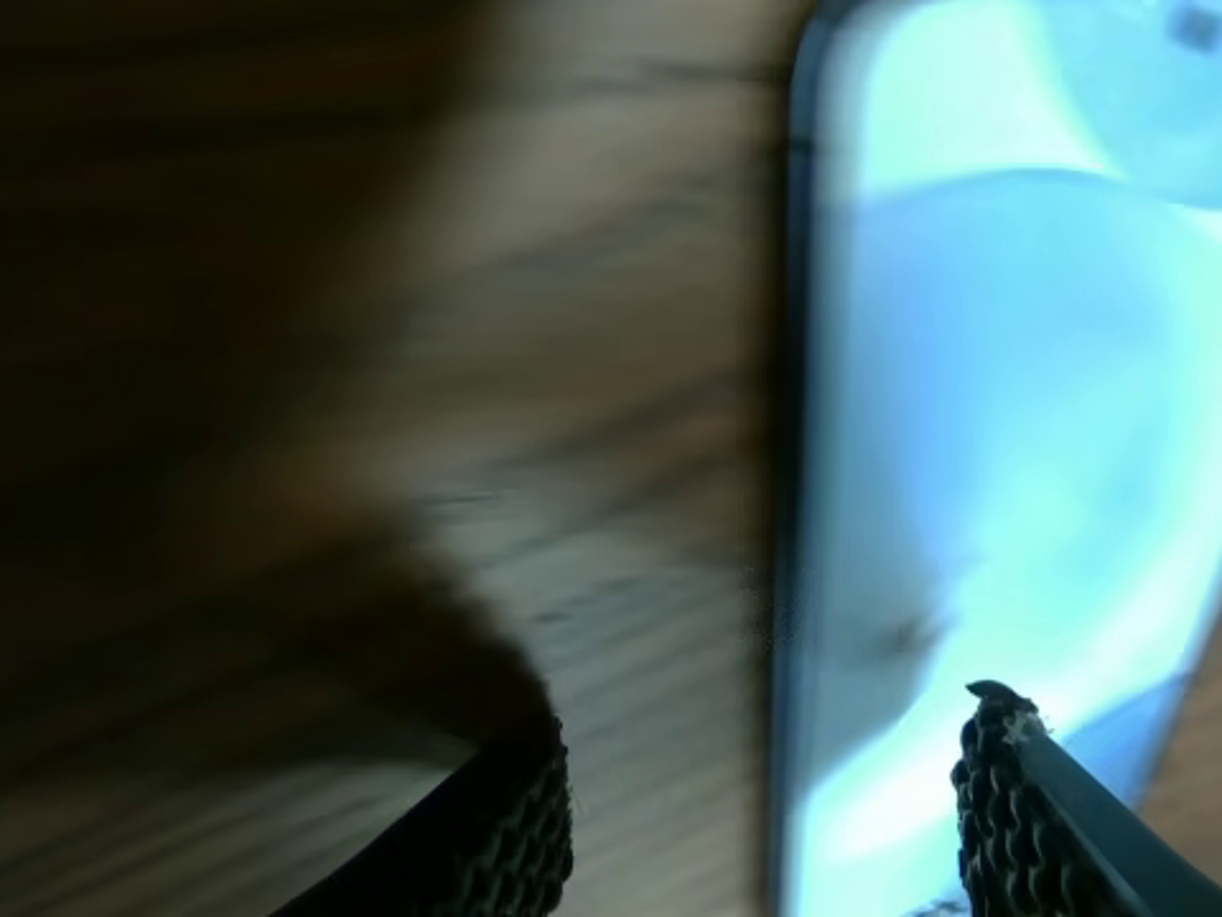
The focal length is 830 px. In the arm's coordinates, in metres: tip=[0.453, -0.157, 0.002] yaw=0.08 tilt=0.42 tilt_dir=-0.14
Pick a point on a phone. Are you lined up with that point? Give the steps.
Phone: pixel (1095, 174)
Where the gripper would land: (701, 698)
Error right in the image ≈ 0.037 m
Error up in the image ≈ 0.061 m
Image right, in the arm's axes = (cos(yaw), sin(yaw)) = (cos(0.08), sin(0.08)) = (0.997, 0.080)
Image up, in the arm's axes = (-sin(yaw), cos(yaw)) = (-0.080, 0.997)
Move = error right × image right + error up × image up = 0.037 × (0.997, 0.080) + 0.061 × (-0.080, 0.997) = (0.032, 0.064) m
Goal = tip + move = (0.453, -0.157) + (0.032, 0.064) = (0.485, -0.093) m
Distance to move = √(0.032² + 0.064²) = 0.072 m
Lined up (within 0.02 m)? 0.072 ≥ 0.02, so no
